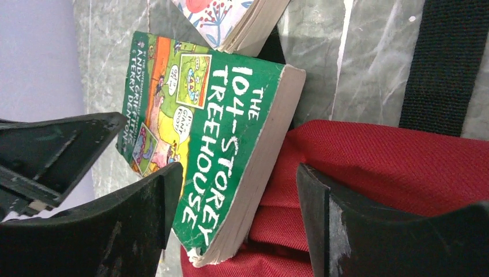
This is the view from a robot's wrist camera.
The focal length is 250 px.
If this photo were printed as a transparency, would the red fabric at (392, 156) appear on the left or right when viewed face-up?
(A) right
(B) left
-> (A)
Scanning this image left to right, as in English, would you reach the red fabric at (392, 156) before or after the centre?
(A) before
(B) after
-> (B)
